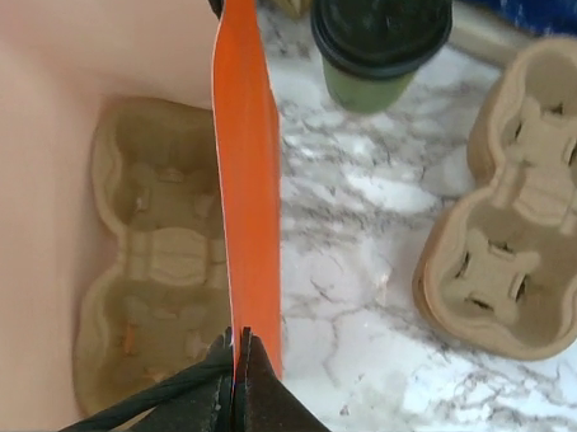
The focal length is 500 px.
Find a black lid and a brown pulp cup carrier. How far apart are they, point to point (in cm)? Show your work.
Black lid: pixel (379, 23), depth ≈ 31.0 cm
Brown pulp cup carrier: pixel (509, 272), depth ≈ 36.2 cm
Difference in the image plane ≈ 18.8 cm
Depth difference = 36.2 - 31.0 = 5.2 cm
Straight-line distance = √(difference in the image plane² + depth difference²) = √(18.8² + 5.2²) = 19.5 cm
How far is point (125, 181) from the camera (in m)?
0.25
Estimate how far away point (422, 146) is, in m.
0.42
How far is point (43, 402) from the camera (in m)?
0.24
